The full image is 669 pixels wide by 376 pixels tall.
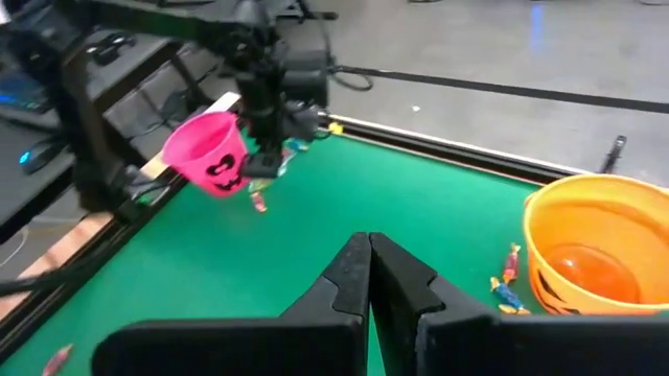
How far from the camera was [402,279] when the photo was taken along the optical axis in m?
0.072

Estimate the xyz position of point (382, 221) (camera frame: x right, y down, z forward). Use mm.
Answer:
(66, 53, 543)

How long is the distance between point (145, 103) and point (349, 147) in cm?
289.6

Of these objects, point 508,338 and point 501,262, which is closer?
point 508,338

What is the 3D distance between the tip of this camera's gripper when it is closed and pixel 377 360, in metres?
0.362

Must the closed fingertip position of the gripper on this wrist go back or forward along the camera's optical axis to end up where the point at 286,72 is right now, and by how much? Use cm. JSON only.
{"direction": "forward", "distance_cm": 33.8}

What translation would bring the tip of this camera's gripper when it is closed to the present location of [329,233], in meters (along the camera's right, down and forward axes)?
(-0.028, 0.055, 0.446)

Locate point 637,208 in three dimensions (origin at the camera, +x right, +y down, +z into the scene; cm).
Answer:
(31.5, 2.1, 35.8)

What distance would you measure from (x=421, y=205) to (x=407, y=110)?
5.431ft

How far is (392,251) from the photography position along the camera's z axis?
8.9 cm

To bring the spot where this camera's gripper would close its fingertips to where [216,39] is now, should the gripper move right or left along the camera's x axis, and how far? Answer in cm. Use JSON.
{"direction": "left", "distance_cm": 15.9}

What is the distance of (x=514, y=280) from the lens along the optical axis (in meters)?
0.429

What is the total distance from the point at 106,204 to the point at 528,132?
1.788 meters

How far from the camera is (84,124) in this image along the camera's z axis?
0.496 m

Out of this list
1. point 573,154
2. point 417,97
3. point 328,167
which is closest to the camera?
point 328,167

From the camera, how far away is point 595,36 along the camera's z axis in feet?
6.798

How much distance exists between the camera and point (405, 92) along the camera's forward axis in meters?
2.216

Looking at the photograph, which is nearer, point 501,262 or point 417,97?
point 501,262

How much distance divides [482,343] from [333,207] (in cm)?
55.1

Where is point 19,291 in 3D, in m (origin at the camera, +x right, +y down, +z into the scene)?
(-0.537, 0.173, 0.562)

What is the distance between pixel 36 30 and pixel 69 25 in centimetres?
3.3

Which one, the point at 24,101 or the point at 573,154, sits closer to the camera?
the point at 24,101

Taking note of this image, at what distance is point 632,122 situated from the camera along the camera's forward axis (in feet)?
5.178

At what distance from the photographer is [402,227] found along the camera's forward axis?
1.727ft

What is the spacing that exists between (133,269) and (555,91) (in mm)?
2104

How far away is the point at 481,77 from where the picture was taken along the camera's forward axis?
210.7 centimetres

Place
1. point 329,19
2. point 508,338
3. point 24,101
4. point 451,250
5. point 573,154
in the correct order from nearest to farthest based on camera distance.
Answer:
1. point 508,338
2. point 451,250
3. point 24,101
4. point 573,154
5. point 329,19
